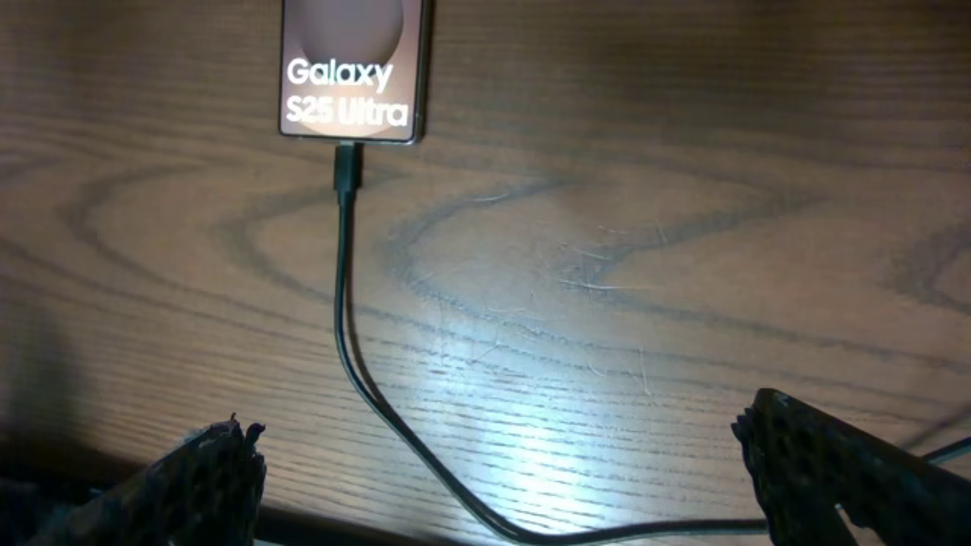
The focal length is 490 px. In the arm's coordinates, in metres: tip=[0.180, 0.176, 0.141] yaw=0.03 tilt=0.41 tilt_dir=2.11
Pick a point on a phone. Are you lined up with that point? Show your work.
Phone: pixel (355, 44)
Where the gripper would land: (546, 320)
Gap right in the image: about -0.094 m
Gap up in the image: about 0.136 m
Image right, in the arm's axes = (cos(yaw), sin(yaw)) = (cos(0.03), sin(0.03)) = (1.000, 0.030)
Image up, in the arm's axes = (-sin(yaw), cos(yaw)) = (-0.030, 1.000)
Move = gap right * image right + gap up * image up = -0.094 * (1.000, 0.030) + 0.136 * (-0.030, 1.000) = (-0.098, 0.133) m
Goal = tip + move = (0.180, 0.176) + (-0.098, 0.133) = (0.082, 0.309) m
Distance to move = sqrt((-0.098)^2 + 0.133^2) = 0.165 m
Lined up (within 0.02 m)? 0.165 >= 0.02, so no
